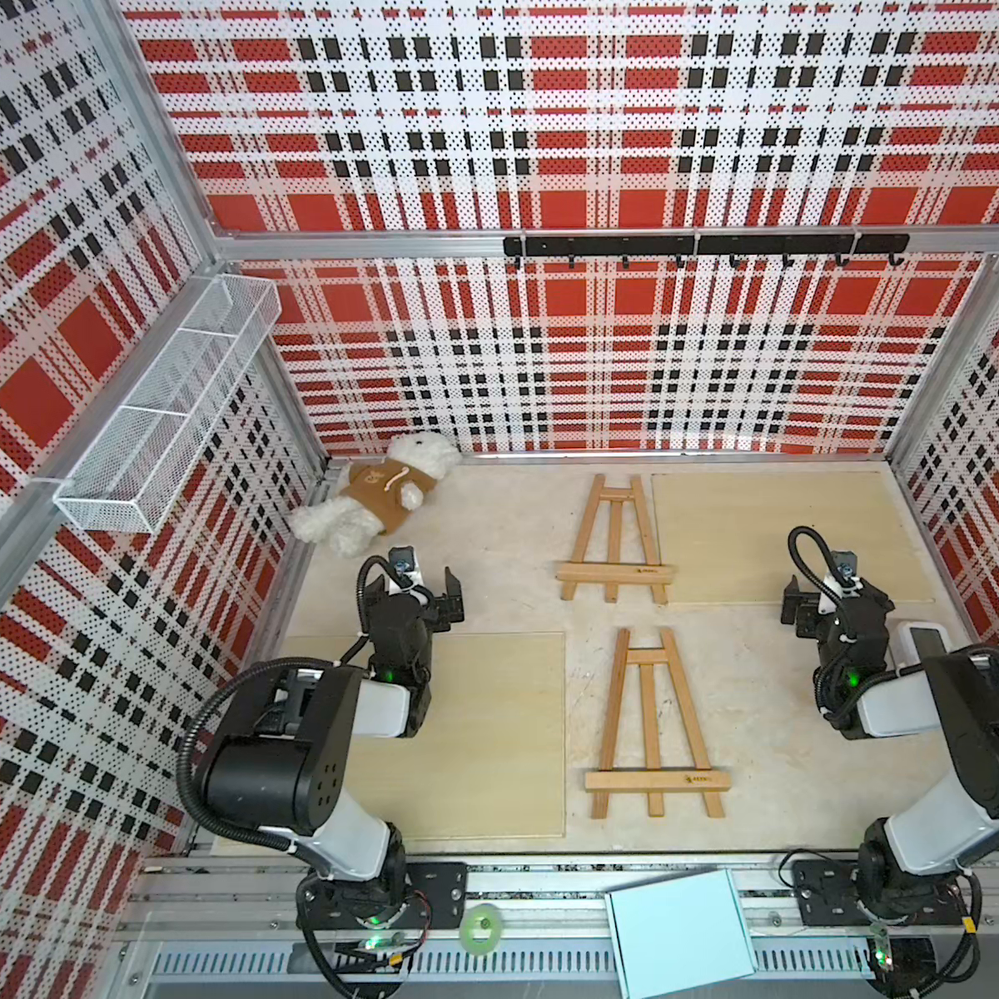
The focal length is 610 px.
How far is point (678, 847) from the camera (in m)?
0.791
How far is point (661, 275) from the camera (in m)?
0.984
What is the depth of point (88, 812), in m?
0.691
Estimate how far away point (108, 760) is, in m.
0.724
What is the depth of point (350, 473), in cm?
115.0
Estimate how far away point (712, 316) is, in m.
1.047
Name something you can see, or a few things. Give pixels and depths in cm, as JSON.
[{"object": "green tape roll", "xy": [488, 912], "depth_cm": 74.1}, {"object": "black hook rail", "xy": [733, 245], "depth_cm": 90.1}]
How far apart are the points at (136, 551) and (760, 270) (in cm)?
97.8
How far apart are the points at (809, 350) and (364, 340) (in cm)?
79.5
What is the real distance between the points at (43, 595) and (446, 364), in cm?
67.7
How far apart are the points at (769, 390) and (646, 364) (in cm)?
25.2
